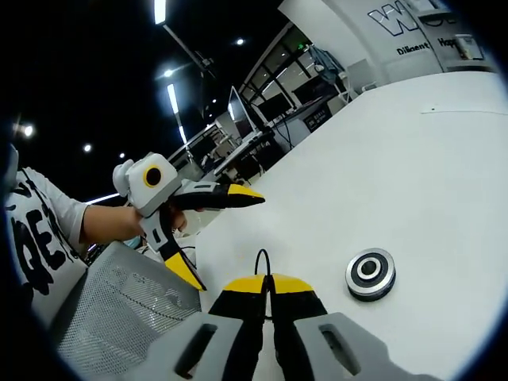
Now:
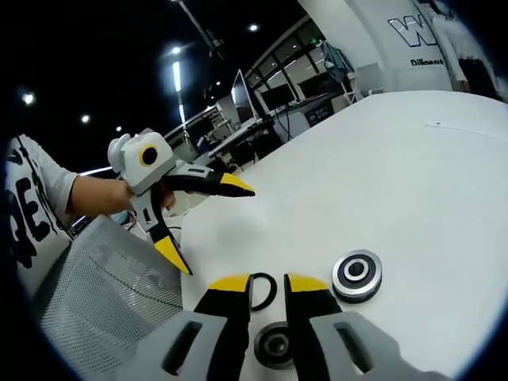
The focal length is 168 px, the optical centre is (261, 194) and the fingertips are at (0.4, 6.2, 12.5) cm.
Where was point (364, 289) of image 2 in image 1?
[377, 287]
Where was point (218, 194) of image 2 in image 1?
[228, 206]
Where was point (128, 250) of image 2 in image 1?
[143, 272]
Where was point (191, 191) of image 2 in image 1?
[201, 208]
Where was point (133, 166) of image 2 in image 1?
[138, 188]
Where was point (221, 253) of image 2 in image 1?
[237, 267]
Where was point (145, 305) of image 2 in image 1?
[166, 324]
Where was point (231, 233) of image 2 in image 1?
[245, 246]
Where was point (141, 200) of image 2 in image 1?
[150, 221]
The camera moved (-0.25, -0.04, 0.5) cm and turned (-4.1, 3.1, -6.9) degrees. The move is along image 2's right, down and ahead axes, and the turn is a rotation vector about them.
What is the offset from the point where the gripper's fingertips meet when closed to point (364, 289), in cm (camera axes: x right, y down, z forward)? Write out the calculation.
Match in image 1: (377, 287)
Lens distortion: too large to triangulate
Depth ≈ 9.0 cm
Right of the camera ≈ 7.4 cm
Down from the camera ≈ 6.8 cm
Offset = (right, down, depth) - fingertips = (7.4, 6.8, 9.0) - (0.4, 6.2, 12.5) = (7.0, 0.6, -3.5) cm
Would the fingertips close on that exact spot? no
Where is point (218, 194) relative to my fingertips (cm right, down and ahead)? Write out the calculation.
Match in image 1: (228, 206)
Lens distortion: small
Corrected for the turn = (228, 206) rotated by (4.1, -3.1, 6.9) degrees = (218, 189)
Disparity in y = 189 - 194 = -5 px, too small to triangulate
Depth ≈ 22.5 cm
Right of the camera ≈ -5.9 cm
Down from the camera ≈ -0.1 cm
Offset = (right, down, depth) - fingertips = (-5.9, -0.1, 22.5) - (0.4, 6.2, 12.5) = (-6.3, -6.3, 10.0) cm
Would the fingertips close on that exact spot? no
